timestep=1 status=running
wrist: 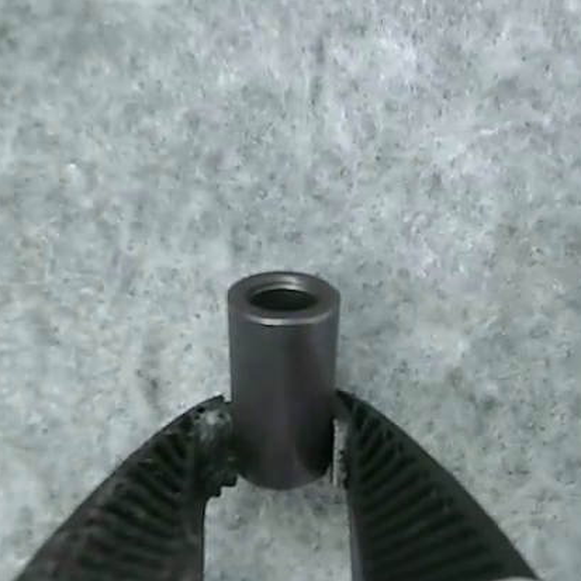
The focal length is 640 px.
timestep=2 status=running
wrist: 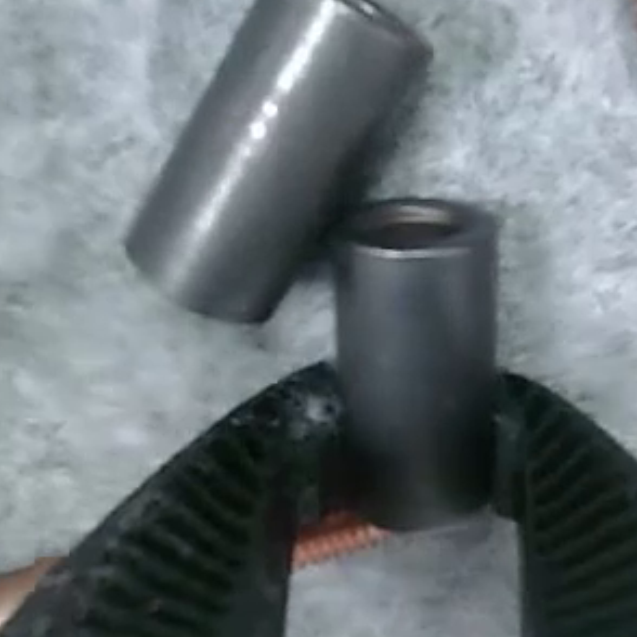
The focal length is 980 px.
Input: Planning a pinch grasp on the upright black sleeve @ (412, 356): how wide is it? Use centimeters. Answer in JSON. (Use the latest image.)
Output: {"value_cm": 1.7}
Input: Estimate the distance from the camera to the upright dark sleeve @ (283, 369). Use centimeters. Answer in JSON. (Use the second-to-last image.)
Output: {"value_cm": 10.8}
